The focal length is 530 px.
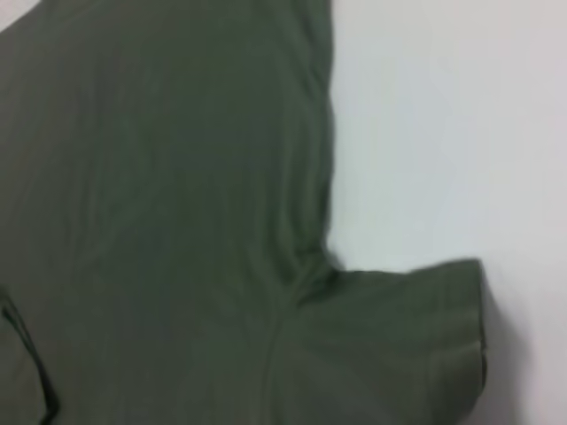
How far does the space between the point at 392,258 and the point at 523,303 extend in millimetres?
72

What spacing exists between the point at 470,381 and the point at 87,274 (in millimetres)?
321

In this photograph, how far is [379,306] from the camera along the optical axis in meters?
0.29

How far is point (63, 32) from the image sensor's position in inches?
25.11

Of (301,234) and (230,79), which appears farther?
(230,79)

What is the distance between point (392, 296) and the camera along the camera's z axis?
0.961ft

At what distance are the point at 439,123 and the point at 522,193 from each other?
6.5cm

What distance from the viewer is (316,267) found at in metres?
0.33

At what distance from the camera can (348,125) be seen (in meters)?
0.35

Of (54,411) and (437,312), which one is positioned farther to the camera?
(54,411)

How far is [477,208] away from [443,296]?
0.05 metres

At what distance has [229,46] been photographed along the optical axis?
45.1 centimetres

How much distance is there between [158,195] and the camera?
0.43 metres

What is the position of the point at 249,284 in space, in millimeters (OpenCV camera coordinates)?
(-26, 46, 348)

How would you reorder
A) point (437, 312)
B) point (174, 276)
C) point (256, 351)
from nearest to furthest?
point (437, 312), point (256, 351), point (174, 276)

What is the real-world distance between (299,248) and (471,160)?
11.4 centimetres

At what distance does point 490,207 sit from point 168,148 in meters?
0.27

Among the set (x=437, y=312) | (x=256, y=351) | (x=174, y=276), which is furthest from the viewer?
(x=174, y=276)

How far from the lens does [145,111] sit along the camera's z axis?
48.8cm

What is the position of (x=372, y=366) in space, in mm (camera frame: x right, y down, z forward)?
(44, 80, 285)

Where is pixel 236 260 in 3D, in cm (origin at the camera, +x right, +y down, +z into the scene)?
(-3.5, 3.1, 36.2)

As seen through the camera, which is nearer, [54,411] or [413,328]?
[413,328]

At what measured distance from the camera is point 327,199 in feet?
1.12
